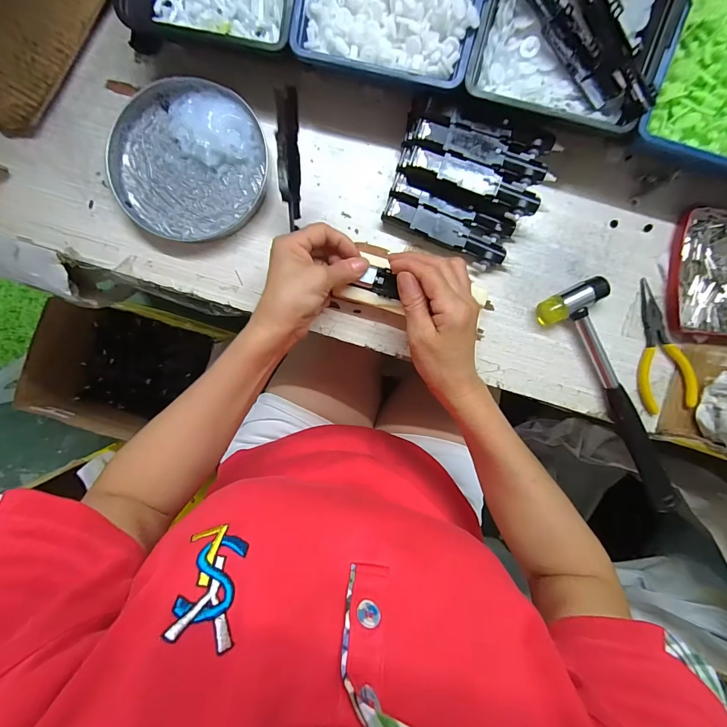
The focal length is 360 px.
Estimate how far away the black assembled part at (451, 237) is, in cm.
34.1
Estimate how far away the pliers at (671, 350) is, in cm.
34.6
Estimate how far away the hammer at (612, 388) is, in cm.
34.8
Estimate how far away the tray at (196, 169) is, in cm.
34.0
